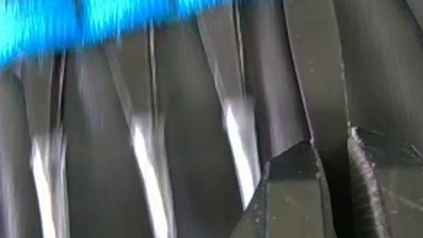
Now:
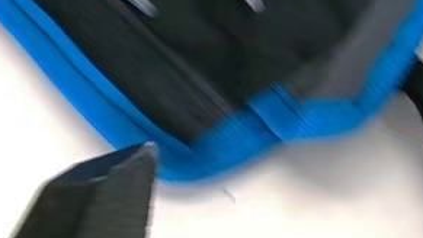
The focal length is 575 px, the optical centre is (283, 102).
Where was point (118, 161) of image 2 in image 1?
on the gripper
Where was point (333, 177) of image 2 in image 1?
out of view
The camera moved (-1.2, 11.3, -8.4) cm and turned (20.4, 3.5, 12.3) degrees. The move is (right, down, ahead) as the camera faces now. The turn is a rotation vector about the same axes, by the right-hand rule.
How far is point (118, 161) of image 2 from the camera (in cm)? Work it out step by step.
Same point in image 1: it moves with the camera, so can't triangulate
Depth ≈ 8.6 cm
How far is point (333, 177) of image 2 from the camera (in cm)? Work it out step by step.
Same point in image 1: out of view, so can't triangulate
Depth ≈ 15.0 cm
